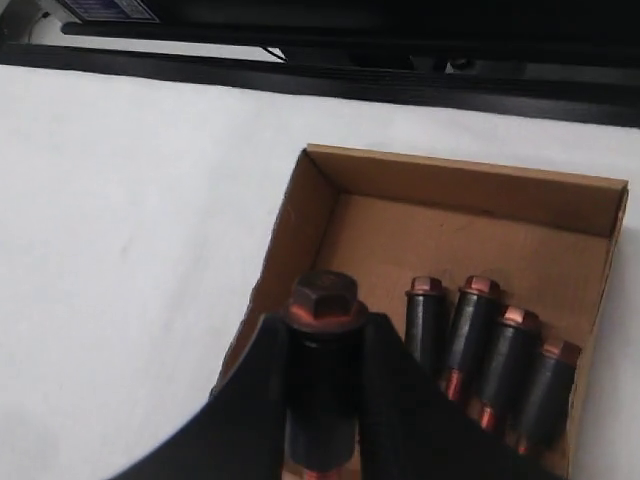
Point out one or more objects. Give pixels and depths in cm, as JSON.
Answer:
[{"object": "assembled bolt-and-sleeve", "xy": [323, 298], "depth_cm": 10.0}]

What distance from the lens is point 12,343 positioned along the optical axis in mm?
367

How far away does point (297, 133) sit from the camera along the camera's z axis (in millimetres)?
333

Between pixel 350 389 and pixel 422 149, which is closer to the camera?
pixel 350 389

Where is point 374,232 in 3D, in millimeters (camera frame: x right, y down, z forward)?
(29, 8, 279)

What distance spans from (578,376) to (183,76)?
363 mm

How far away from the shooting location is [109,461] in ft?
0.968

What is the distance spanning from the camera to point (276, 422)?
0.245 feet

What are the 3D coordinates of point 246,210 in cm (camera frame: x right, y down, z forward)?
(-5.2, -0.5, 32.5)

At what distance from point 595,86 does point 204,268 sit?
257 millimetres

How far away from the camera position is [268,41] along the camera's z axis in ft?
1.324

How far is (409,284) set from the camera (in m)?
0.259

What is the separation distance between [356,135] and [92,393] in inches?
9.37

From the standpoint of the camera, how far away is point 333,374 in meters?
0.101

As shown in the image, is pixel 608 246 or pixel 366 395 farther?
pixel 608 246

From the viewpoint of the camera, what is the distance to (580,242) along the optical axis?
0.234m

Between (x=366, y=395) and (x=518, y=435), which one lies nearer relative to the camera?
(x=366, y=395)

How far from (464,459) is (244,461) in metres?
0.029
